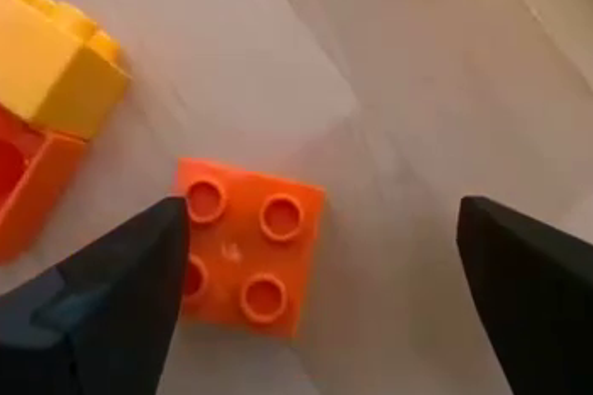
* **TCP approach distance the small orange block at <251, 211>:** 0.012 metres
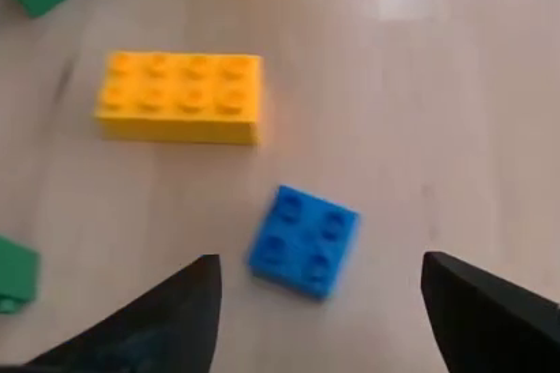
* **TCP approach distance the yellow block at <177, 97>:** 0.081 metres
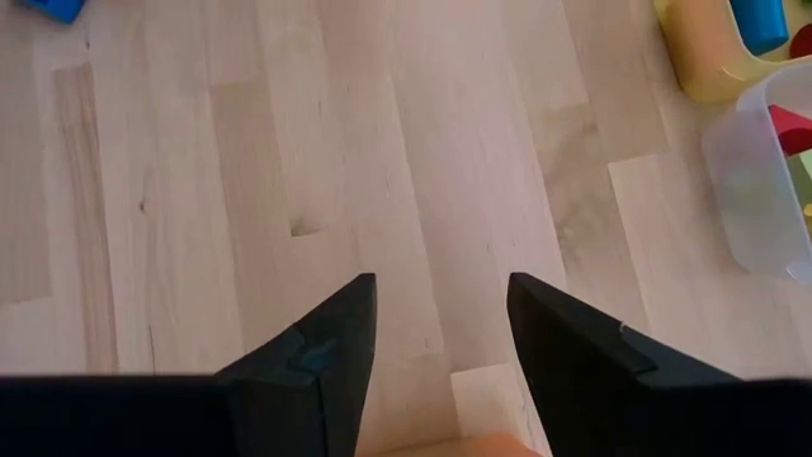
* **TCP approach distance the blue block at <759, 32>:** 0.213 metres
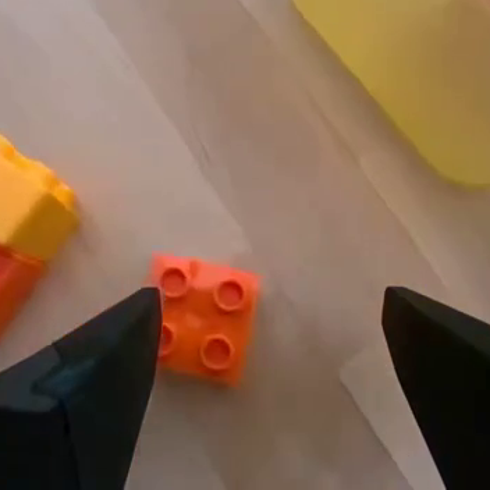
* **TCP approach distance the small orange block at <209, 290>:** 0.020 metres
